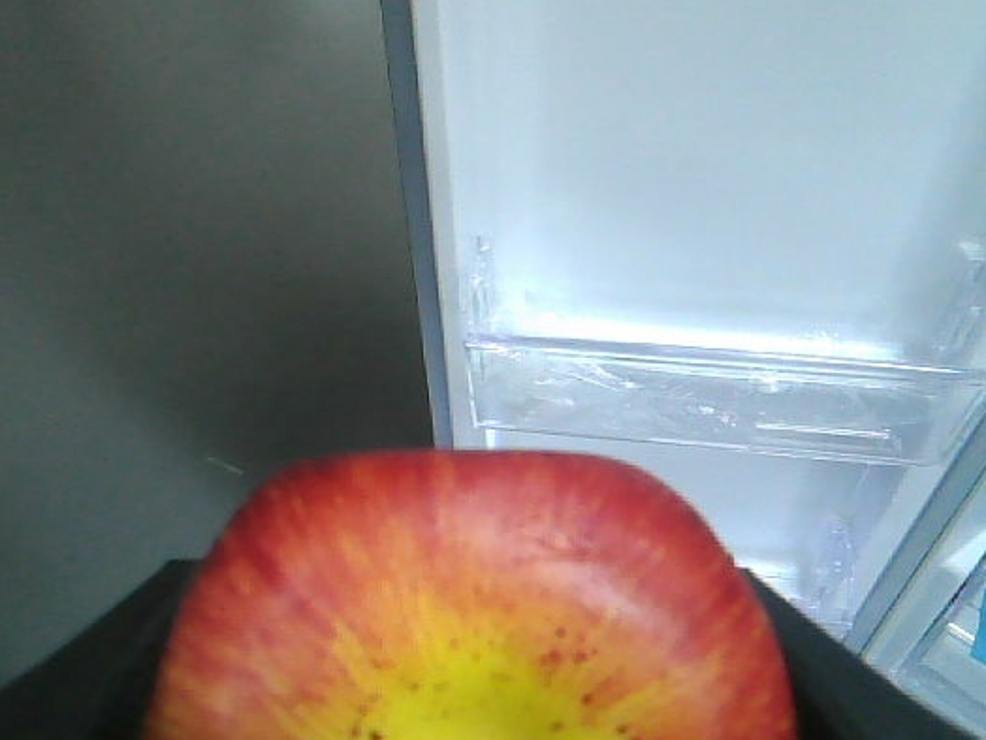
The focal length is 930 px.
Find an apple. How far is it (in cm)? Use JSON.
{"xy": [446, 663], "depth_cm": 8.7}
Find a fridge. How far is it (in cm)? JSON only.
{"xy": [738, 221], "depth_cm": 51.1}
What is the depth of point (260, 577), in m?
0.09
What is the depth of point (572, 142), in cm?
48.2
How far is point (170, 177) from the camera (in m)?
1.83
